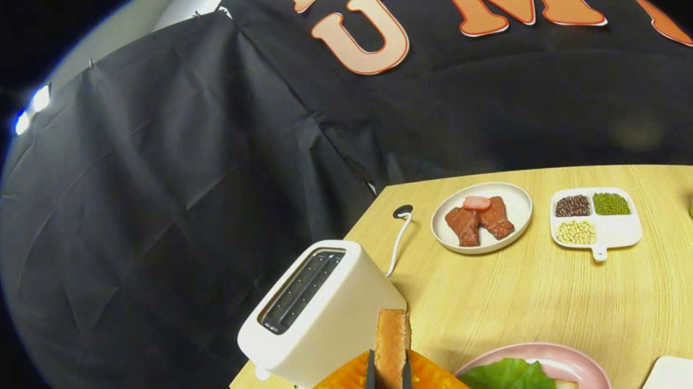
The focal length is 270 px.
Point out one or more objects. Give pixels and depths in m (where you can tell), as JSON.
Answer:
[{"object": "light", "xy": [42, 98]}, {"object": "pale wooden table", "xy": [556, 298], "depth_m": 0.254}, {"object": "leafy greens", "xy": [511, 387], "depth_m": 0.170}]

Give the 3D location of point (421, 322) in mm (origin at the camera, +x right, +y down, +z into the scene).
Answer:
(109, 218, 353)

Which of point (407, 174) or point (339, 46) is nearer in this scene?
point (339, 46)

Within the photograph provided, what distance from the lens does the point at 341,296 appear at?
291 millimetres

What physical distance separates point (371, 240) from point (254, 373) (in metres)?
0.454

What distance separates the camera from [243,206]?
0.965 m

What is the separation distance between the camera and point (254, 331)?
0.947 ft

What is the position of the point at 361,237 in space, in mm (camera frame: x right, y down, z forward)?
(36, 125, 691)

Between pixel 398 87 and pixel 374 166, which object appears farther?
pixel 374 166

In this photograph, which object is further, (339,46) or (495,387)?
(339,46)

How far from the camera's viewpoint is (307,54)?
2.897 feet

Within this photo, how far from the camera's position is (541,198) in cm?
44.6

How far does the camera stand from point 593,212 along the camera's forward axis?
31.3 cm

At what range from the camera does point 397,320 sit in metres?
0.136

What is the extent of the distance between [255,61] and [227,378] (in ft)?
4.690

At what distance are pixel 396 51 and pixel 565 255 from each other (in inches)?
28.50

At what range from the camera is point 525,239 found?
1.256 ft

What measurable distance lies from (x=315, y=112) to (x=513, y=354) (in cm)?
112.4
